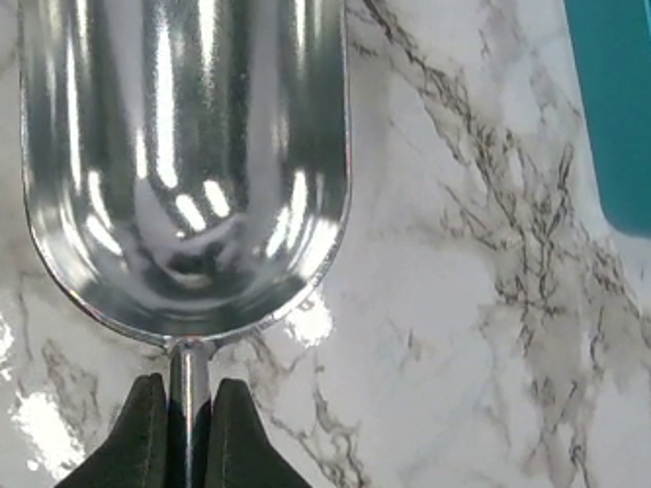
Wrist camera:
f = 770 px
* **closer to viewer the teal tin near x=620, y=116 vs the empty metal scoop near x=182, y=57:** the empty metal scoop
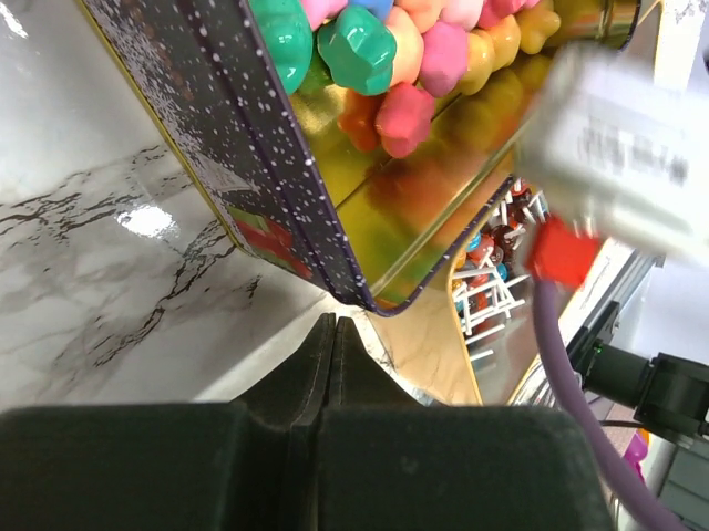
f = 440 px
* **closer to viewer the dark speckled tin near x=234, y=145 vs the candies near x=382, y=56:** the dark speckled tin
